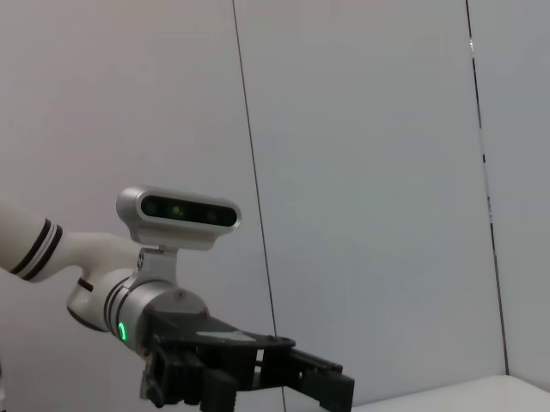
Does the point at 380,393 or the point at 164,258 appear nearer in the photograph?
the point at 164,258

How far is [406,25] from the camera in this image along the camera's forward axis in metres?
0.86

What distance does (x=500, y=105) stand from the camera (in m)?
0.87

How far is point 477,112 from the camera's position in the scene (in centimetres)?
89.1

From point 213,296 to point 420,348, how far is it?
1.240ft

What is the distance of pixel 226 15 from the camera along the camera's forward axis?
807mm

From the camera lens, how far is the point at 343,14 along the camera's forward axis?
0.84 meters

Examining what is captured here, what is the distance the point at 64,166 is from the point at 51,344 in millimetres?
267

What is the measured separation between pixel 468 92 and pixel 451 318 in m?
0.39

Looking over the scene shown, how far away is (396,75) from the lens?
34.12 inches

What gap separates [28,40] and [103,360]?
48.4cm

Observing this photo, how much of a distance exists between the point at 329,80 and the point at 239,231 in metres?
0.29

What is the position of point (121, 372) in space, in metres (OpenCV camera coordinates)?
(-0.244, 0.255, 0.806)

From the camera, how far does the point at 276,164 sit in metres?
0.84

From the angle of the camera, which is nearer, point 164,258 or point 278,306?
point 164,258

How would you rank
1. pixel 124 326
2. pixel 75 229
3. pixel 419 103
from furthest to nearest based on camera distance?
pixel 419 103 > pixel 75 229 > pixel 124 326

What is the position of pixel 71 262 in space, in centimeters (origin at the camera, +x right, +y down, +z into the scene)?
(-20.2, 5.3, 50.6)

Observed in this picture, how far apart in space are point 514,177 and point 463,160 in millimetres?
84

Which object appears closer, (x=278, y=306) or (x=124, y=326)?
(x=124, y=326)

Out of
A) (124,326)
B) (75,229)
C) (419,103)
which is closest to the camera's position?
(124,326)

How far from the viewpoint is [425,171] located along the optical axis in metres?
0.89

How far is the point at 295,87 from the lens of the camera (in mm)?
839

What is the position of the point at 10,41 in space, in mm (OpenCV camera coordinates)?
(-386, -237, 751)
